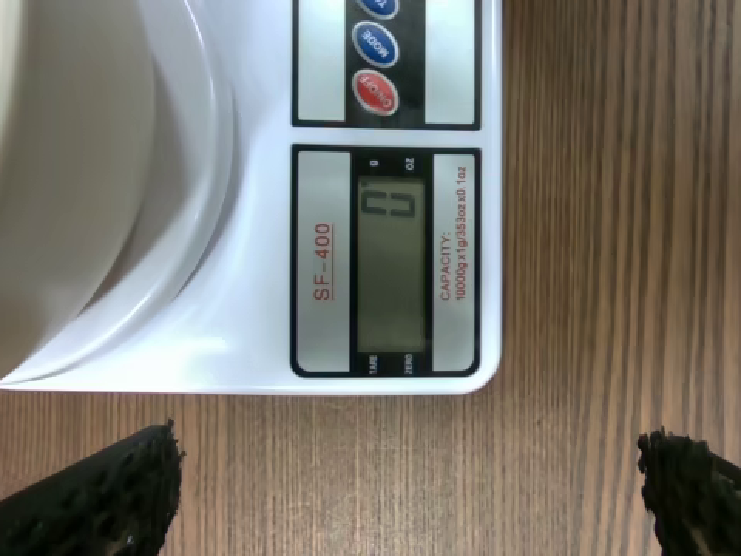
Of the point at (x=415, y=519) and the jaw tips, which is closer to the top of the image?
The jaw tips

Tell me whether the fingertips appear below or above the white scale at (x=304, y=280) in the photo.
Below

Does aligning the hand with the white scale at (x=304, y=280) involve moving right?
No

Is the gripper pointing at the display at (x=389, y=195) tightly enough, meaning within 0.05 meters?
Yes

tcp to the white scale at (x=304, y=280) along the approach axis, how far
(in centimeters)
6.0 centimeters

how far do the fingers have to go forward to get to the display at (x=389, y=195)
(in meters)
0.073 meters

